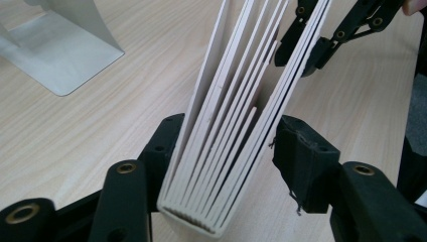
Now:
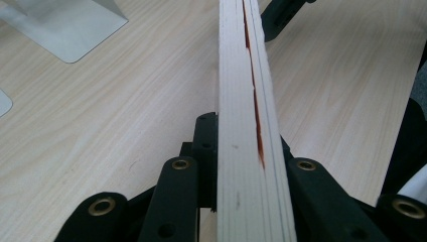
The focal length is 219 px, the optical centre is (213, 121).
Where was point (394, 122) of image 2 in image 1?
[393, 159]
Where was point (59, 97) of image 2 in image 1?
[48, 132]
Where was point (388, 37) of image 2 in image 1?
[378, 73]
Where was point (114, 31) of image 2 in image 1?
[109, 63]
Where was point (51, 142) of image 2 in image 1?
[35, 184]
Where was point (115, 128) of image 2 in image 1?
[107, 167]
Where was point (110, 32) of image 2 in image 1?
[105, 64]
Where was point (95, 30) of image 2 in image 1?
[90, 62]
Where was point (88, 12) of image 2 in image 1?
[83, 44]
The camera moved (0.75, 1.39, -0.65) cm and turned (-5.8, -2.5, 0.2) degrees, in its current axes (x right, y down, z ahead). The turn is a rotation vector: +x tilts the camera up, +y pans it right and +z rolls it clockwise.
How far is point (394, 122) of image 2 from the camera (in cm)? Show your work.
Same point in image 1: (393, 159)
Lens distortion: small
With the camera's turn undone = (393, 159) rotated by (5.8, 2.5, -0.2) degrees = (407, 137)
Disparity in y = 137 - 122 = 15 px
Pixels from centre = 137 - 121 = 16 px
Depth = (focal length * move down - pixels from centre * move ahead) / disparity = (219 * 1.39 - 16 * (-0.65)) / 15 = (304.41 - (-10.4)) / 15 = 314.81 / 15 = 21.0 cm
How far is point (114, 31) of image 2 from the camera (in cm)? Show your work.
Same point in image 1: (109, 63)
Lens distortion: small
With the camera's turn undone = (109, 63) rotated by (5.8, 2.5, -0.2) degrees = (117, 40)
Disparity in y = 40 - 31 = 9 px, too small to triangulate
Depth: about 25.0 cm
